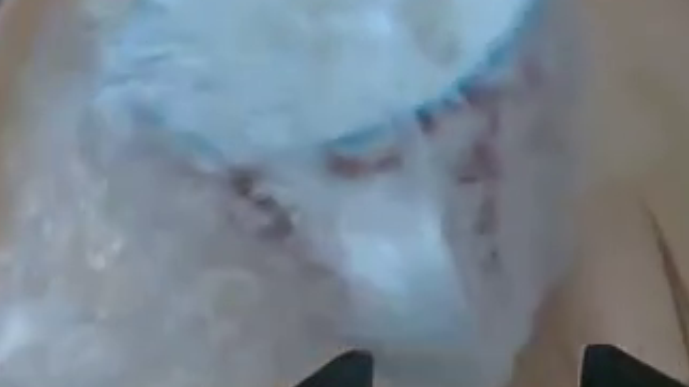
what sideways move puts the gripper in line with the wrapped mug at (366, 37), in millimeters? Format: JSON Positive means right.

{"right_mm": -19}

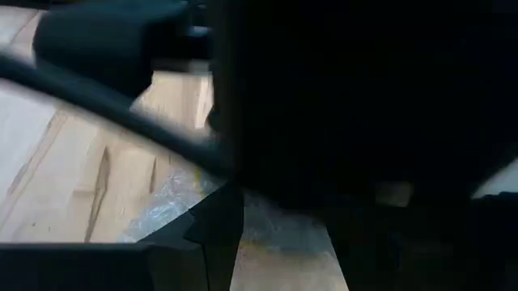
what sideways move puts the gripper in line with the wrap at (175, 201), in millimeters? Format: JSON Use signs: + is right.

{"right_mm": -80}

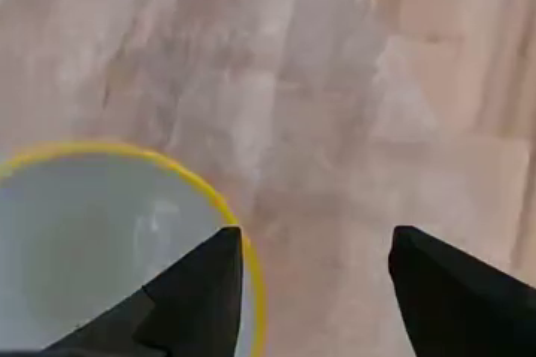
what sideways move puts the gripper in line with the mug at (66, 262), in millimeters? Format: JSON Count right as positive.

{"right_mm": -106}

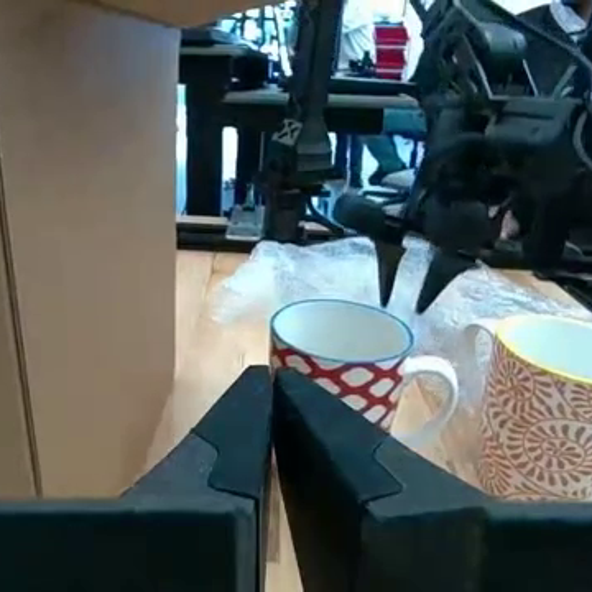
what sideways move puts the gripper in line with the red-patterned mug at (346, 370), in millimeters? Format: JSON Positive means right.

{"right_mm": 52}

